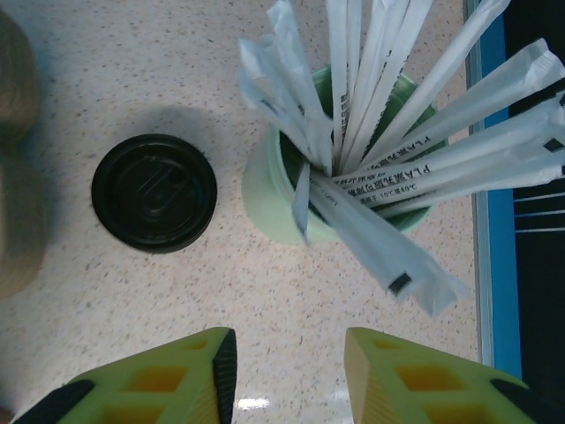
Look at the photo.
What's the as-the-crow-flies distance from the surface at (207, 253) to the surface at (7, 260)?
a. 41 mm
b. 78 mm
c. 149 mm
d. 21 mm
c
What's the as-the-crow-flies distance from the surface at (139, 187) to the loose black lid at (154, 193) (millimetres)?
13 mm.
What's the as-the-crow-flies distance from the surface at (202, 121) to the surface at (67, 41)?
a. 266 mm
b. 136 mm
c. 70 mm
b
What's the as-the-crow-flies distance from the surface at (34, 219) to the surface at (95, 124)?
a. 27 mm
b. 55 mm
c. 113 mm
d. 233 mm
c
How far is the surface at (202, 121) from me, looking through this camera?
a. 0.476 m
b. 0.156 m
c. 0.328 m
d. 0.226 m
c
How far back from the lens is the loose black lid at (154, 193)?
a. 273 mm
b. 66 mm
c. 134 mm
a
